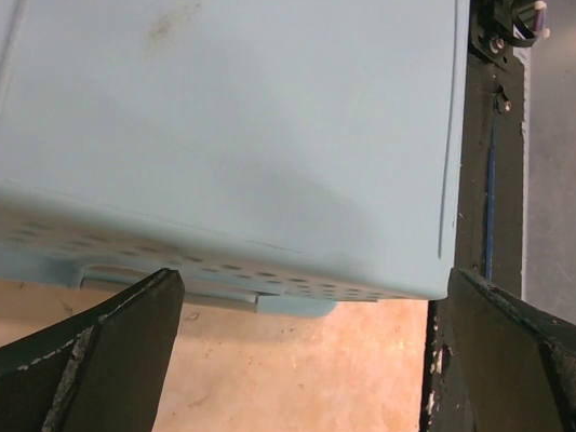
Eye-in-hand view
Operator: Estimate the distance between the camera and the spot at (294, 111). Round it. Spell it out.
Robot: Fifteen centimetres.
Operator: Depth to the spot at (387, 103), please. Round it. Spell it out.
Robot: Eighteen centimetres.
Operator: The spot at (470, 244) is it farther from camera than the spot at (11, 125)?
Robot: Yes.
Operator: how far away is the spot at (57, 63) from the camera in this shot
Round it. Spell it out.
Robot: Eleven centimetres.
Operator: distance from the spot at (470, 244) to the spot at (57, 63)? Round it. Spell it out.
Robot: Thirty-two centimetres.
Operator: Estimate the depth separation of the spot at (532, 233) relative to the spot at (253, 380). Round it. Spell it out.
Robot: Eighteen centimetres.
Operator: How distant is the spot at (253, 380) from the spot at (387, 103)? Round it. Spell it out.
Robot: Fifteen centimetres.
